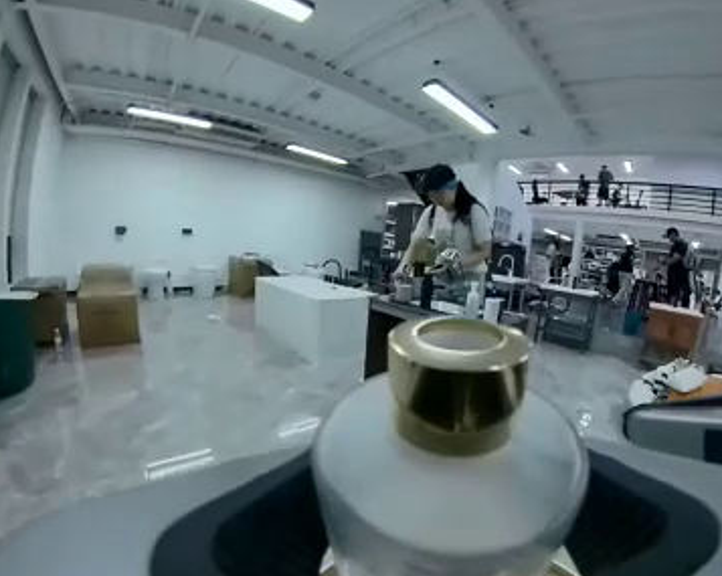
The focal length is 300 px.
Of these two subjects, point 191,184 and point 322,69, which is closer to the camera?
point 322,69

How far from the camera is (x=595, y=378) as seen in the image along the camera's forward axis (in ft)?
7.36

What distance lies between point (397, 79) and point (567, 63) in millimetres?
1754

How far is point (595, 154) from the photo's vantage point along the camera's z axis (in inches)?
120.82

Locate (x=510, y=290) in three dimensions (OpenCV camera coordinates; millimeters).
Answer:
(2096, 23, 3932)

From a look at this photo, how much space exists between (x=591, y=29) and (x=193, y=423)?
12.211 ft

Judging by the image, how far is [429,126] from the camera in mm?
3832

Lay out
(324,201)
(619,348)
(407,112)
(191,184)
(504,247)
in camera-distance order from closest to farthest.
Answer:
(619,348)
(407,112)
(504,247)
(191,184)
(324,201)

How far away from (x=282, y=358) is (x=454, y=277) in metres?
1.77

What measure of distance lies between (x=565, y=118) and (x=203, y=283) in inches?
222.76

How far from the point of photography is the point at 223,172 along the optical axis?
17.098 feet

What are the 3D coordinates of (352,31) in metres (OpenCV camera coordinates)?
(-0.194, -2.202, 2.233)

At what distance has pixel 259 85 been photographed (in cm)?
340.4

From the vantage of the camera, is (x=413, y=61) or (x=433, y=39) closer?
(x=433, y=39)

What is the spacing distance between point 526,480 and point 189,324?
405.6cm

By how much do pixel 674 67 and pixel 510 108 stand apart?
186.7 centimetres

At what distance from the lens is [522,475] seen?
7.0 cm

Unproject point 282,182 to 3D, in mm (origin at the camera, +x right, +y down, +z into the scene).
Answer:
(-1543, -1977, 5793)

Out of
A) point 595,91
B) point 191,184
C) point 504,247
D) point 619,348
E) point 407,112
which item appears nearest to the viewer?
point 595,91

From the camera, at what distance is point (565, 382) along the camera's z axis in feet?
7.23

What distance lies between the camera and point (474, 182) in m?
4.55

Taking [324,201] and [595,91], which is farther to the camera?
[324,201]

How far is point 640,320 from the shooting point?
111.08 inches
